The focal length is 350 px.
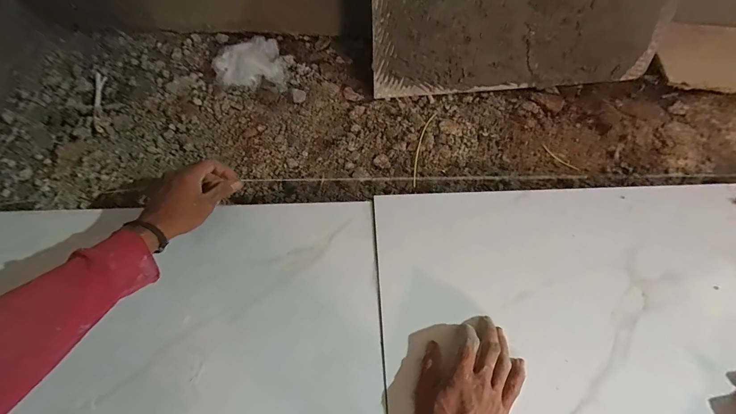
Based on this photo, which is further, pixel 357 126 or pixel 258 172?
pixel 357 126

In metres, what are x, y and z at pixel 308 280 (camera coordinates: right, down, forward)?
(-0.085, 0.106, 0.501)

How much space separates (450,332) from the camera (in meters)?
0.442

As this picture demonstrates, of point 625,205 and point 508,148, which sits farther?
point 508,148

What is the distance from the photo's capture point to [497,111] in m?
0.725

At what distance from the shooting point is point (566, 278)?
50.7 cm

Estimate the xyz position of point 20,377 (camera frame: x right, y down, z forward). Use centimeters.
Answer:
(-29.8, 14.6, 29.9)

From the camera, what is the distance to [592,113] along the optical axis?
2.299 ft

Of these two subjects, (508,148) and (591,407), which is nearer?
(591,407)

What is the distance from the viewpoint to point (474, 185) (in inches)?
24.28

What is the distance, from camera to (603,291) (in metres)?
0.490

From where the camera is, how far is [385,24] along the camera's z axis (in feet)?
2.093

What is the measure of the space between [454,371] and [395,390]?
78mm

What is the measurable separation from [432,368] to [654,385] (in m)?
0.279

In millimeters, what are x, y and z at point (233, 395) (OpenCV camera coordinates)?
(-166, 233, 431)

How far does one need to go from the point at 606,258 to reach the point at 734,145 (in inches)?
16.26

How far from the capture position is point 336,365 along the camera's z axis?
45.1 centimetres

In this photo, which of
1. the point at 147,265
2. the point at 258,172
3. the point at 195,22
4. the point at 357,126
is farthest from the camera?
the point at 195,22

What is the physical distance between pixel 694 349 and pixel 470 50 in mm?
592

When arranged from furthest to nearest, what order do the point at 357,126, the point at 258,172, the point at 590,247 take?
1. the point at 357,126
2. the point at 258,172
3. the point at 590,247

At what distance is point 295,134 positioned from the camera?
27.23 inches

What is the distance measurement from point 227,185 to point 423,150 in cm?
35.8

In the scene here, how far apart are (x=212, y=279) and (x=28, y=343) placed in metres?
0.198
